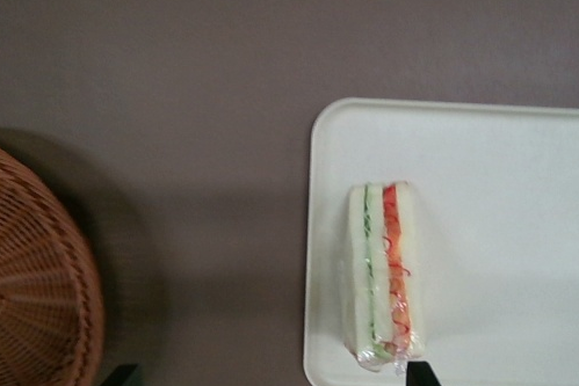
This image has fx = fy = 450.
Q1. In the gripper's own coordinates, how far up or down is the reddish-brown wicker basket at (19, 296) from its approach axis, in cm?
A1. Down by 5.2cm.

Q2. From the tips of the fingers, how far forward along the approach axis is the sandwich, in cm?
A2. 16.6cm.

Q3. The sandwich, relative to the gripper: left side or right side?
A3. Right.

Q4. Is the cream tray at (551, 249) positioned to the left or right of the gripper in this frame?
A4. Right.

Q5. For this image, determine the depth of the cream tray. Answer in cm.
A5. 38.8cm.

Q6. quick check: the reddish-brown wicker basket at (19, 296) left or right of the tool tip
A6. Left.

